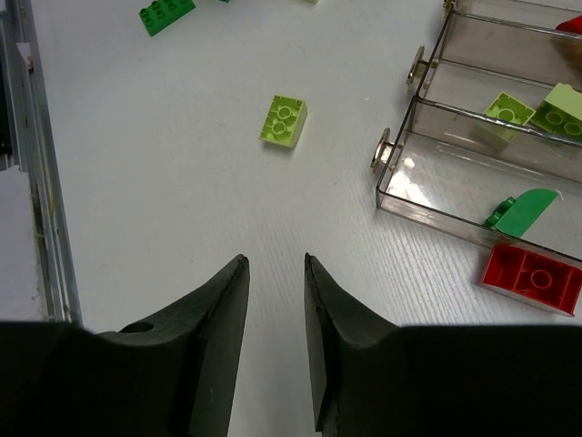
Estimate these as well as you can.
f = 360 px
**To swap the lone pale yellow-green brick at (285,120) and the loose red brick at (532,278), which way should someone at the camera slide the lone pale yellow-green brick at (285,120), left or right?**
right

**Which is nearer the left edge of the frame, the loose red brick at (532,278) or the lone pale yellow-green brick at (285,120)?**
the lone pale yellow-green brick

**A scan reads the image's pixels row by row starting from the top. Which does it reach first, the lone pale yellow-green brick at (285,120) or the loose red brick at (532,278)?**
the lone pale yellow-green brick

